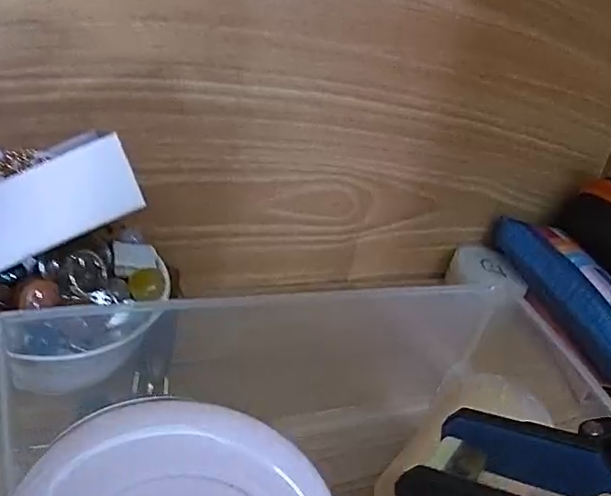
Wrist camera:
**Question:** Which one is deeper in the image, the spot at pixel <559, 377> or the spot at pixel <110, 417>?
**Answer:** spot at pixel <559, 377>

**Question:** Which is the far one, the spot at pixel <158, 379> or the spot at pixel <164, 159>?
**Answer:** spot at pixel <164, 159>

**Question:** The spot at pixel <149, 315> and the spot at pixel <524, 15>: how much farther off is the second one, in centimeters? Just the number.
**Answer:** 14.6

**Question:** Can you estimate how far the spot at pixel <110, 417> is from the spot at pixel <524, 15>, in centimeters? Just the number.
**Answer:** 38.2

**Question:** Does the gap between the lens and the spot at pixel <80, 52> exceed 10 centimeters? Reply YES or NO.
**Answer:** YES

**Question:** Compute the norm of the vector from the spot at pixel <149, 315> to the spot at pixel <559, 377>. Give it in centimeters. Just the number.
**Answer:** 19.7

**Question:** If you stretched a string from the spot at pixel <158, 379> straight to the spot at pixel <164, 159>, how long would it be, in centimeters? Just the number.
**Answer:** 12.4

